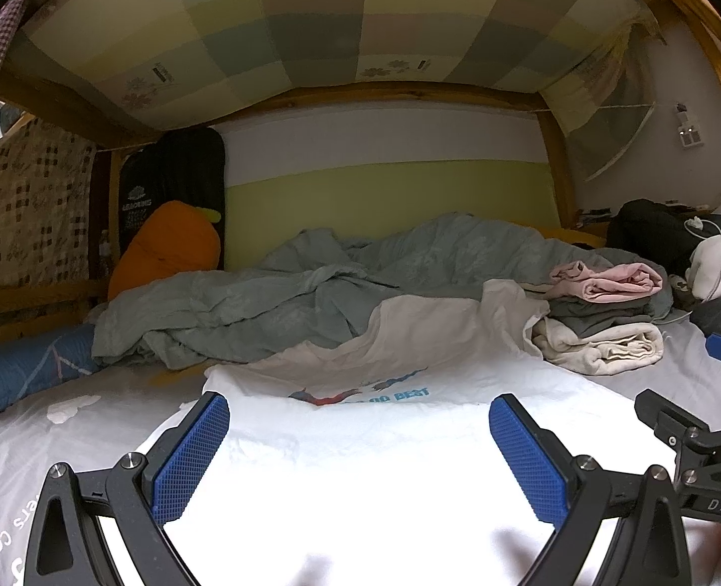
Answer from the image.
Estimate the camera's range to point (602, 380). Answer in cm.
Maybe 28.2cm.
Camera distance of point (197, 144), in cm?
97.8cm or so.
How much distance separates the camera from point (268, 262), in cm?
Somewhere near 98.0cm.
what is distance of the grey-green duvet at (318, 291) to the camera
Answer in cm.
It's 67.7cm away.
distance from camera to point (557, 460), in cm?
Maybe 6.3cm.
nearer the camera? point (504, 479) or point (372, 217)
Point (504, 479) is nearer the lens.
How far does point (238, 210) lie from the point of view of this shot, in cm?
I'd estimate 108.5cm.
